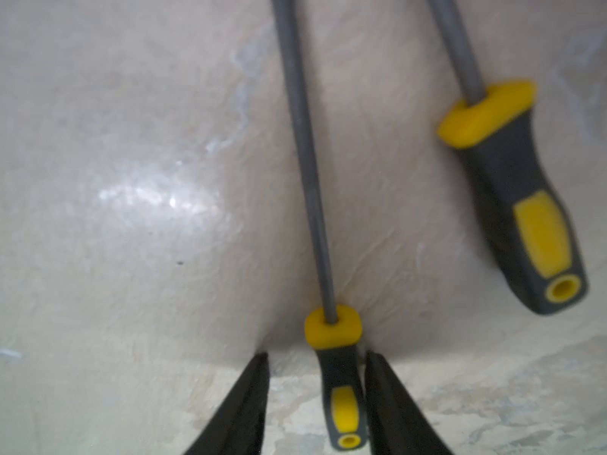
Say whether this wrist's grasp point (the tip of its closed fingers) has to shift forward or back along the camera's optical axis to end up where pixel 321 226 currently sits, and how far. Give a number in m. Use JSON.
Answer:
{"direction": "back", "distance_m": 0.027}

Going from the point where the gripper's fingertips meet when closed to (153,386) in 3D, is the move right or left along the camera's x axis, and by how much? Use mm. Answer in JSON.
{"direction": "left", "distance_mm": 63}

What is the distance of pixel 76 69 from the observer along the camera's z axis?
0.053 metres

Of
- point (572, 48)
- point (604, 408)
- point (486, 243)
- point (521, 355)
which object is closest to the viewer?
point (572, 48)

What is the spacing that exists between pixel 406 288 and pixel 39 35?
103mm

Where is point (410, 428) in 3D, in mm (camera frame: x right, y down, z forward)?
(26, 45, 61)

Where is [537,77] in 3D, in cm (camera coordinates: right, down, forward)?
(5.2, -3.1, 5.3)

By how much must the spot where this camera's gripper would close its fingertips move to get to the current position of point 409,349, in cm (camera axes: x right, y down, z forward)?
(3.5, -0.7, 0.0)

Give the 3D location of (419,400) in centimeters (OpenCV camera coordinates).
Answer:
(5.3, 7.3, 11.2)

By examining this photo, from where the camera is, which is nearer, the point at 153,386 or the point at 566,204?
the point at 566,204

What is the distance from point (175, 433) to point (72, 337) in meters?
0.063

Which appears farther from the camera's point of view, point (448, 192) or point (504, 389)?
point (504, 389)

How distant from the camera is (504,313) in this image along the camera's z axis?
3.44 inches

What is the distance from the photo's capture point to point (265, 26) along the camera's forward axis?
0.050 metres

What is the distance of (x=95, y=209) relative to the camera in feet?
0.221

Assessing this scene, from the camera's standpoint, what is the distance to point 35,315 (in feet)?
0.275

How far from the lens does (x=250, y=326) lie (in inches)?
3.46

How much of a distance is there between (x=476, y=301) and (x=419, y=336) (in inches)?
0.91

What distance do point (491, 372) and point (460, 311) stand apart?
43mm

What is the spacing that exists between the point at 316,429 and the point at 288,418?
17 mm

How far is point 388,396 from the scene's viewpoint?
7.1cm

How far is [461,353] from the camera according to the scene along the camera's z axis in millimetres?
98

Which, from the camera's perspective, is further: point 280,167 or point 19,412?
point 19,412

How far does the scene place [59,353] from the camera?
3.62 inches

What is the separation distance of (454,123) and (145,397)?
0.137 meters

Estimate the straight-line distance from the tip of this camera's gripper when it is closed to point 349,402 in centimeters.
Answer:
1.6

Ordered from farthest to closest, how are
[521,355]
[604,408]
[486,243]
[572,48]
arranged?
[604,408]
[521,355]
[486,243]
[572,48]
